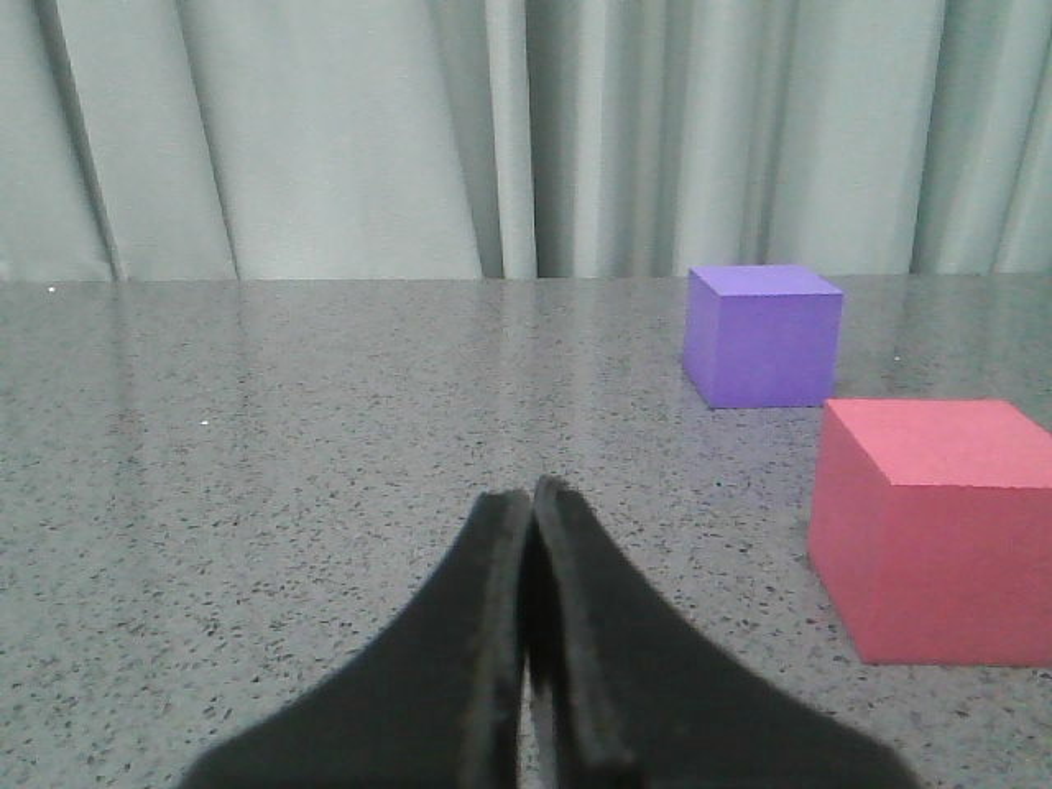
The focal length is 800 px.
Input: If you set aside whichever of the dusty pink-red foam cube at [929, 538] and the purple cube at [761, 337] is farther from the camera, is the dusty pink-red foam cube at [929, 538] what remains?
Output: yes
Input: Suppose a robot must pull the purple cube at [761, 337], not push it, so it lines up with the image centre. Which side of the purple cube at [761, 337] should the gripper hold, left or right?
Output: left
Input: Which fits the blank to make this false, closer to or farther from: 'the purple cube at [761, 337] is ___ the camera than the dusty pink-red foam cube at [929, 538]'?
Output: closer to
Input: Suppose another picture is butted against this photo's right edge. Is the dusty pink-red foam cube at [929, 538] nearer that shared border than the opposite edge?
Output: yes
